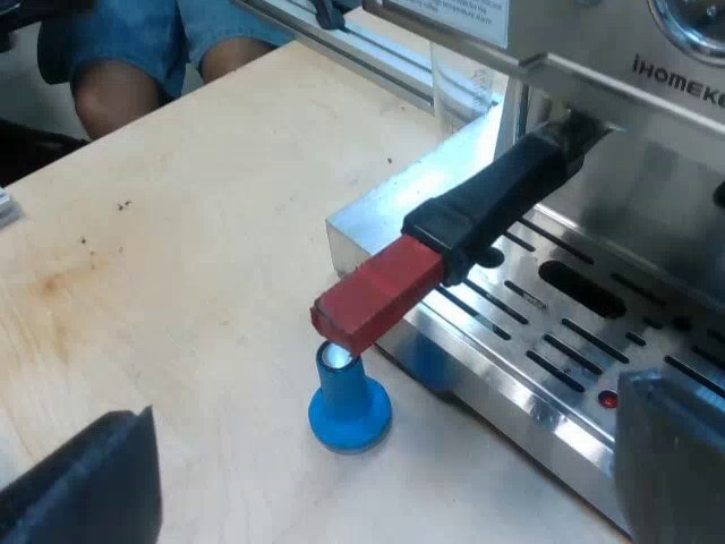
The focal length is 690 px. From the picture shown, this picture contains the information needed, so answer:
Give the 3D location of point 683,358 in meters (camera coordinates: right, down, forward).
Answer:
(0.166, 0.040, 0.373)

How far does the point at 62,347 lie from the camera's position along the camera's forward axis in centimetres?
48.5

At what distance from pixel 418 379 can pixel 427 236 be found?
0.191 metres

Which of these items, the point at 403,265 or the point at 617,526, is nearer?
the point at 403,265

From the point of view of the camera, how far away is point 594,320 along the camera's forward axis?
1.289 feet

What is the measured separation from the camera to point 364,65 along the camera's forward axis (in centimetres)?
66.9

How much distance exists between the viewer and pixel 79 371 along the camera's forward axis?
47.0 centimetres

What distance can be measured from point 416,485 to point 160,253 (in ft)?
0.902

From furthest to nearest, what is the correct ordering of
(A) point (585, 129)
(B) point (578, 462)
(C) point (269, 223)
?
1. (C) point (269, 223)
2. (B) point (578, 462)
3. (A) point (585, 129)

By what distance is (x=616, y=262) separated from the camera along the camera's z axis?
1.374ft

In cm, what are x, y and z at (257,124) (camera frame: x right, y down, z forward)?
(-10.6, -14.8, 64.1)

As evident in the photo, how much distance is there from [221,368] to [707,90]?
0.344 metres

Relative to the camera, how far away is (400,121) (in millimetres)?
626

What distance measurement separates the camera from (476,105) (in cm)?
52.8

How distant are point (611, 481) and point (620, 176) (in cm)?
16.8

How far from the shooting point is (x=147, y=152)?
625mm

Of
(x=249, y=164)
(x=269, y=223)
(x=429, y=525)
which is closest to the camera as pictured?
(x=429, y=525)

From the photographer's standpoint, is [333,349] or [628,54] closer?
[628,54]

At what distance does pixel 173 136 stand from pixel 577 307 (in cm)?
41.1

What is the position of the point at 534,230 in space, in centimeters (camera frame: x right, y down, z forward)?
(10.3, -3.4, 44.2)

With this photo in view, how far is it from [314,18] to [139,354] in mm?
402

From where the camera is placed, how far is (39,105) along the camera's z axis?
65.74 inches

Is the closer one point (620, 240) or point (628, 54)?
point (628, 54)
